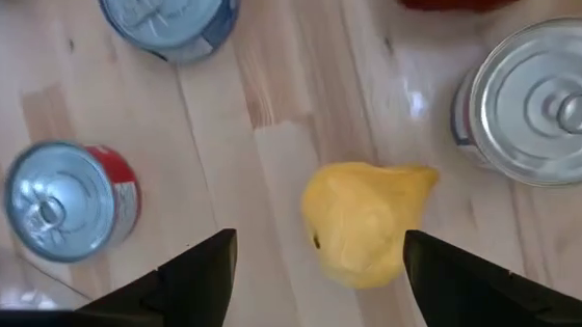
Question: How wide is the tin can at pixel (73, 203) where the fingers would close on it?
A. 6.2 centimeters B. 9.2 centimeters
Answer: B.

Question: Between the silver can at pixel (532, 97) and the tin can at pixel (73, 203), what's closest to the camera?
A. the silver can B. the tin can
Answer: A.

